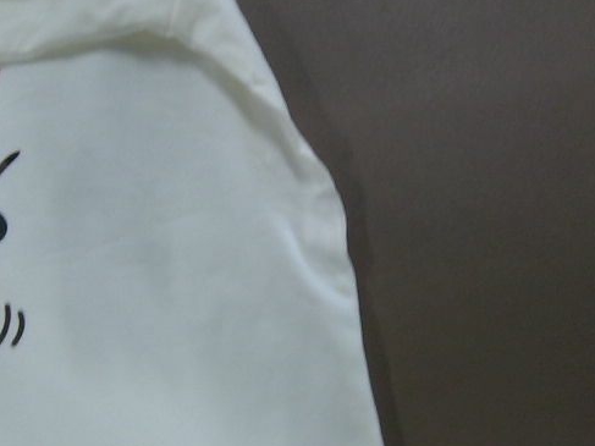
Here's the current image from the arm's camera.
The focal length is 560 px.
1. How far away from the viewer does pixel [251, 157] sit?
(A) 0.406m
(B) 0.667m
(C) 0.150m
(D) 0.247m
(D)
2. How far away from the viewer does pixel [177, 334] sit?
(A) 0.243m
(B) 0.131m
(A)
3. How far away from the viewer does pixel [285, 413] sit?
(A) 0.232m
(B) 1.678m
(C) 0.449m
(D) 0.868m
(A)
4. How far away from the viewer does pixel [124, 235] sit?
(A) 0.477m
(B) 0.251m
(B)
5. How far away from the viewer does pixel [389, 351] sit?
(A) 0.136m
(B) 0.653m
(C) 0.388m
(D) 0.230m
(D)
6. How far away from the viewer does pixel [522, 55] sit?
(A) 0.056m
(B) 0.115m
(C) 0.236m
(C)
